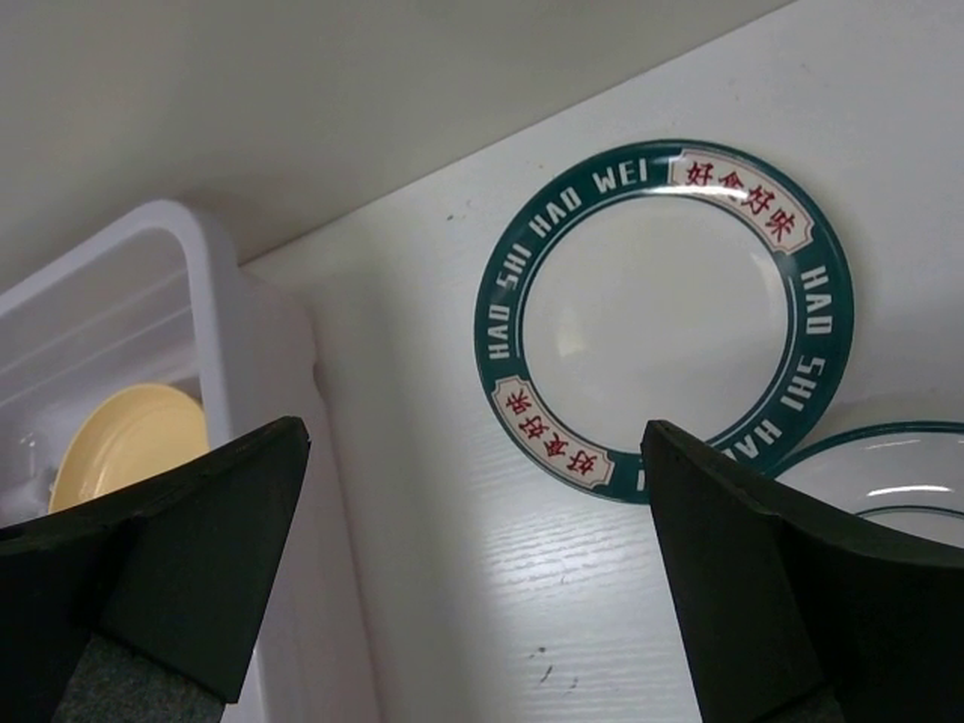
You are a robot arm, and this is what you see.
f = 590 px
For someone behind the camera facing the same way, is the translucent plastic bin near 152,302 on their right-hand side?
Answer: no
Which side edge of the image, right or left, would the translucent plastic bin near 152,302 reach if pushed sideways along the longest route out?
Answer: right
